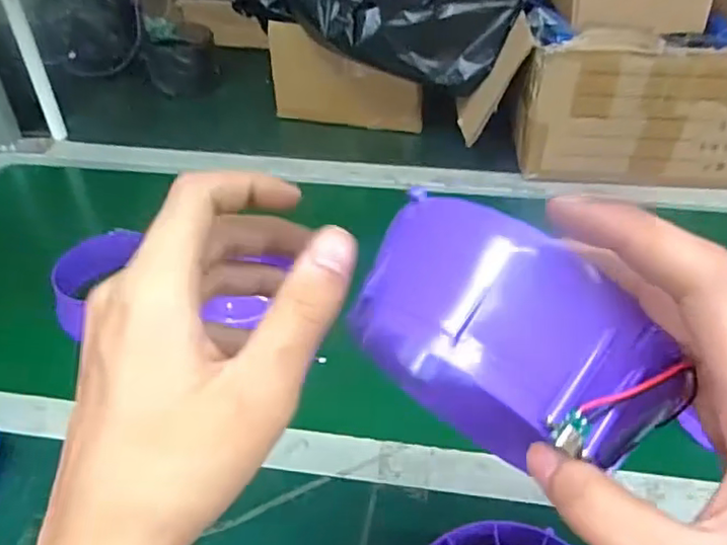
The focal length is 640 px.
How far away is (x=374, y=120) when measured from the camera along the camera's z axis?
0.920 metres

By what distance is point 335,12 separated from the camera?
0.760 m

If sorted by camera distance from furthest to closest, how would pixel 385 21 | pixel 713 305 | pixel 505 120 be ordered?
pixel 505 120, pixel 385 21, pixel 713 305

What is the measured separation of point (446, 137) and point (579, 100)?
0.199 meters

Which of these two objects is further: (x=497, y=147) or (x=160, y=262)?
(x=497, y=147)

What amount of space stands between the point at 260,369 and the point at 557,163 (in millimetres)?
678

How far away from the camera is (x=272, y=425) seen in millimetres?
197

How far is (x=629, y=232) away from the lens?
6.63 inches

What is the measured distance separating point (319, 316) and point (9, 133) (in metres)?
0.874

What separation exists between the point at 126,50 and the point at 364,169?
47.3 centimetres

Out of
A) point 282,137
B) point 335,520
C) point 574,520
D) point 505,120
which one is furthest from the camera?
point 282,137

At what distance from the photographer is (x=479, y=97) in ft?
2.672

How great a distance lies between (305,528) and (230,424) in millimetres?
300

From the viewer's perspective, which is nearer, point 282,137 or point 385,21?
point 385,21

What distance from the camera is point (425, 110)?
890 millimetres

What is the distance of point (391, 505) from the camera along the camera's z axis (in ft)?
1.522

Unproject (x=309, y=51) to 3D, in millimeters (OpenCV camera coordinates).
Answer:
(-75, -305, 900)

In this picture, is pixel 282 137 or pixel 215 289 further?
pixel 282 137

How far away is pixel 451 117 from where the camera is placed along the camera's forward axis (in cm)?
87.4

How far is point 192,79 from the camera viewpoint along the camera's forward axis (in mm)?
1031

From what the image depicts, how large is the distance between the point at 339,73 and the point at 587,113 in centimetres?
34.4

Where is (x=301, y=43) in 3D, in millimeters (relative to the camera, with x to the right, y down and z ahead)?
(-86, -315, 897)

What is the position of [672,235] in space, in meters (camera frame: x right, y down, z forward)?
(0.080, -0.009, 0.166)
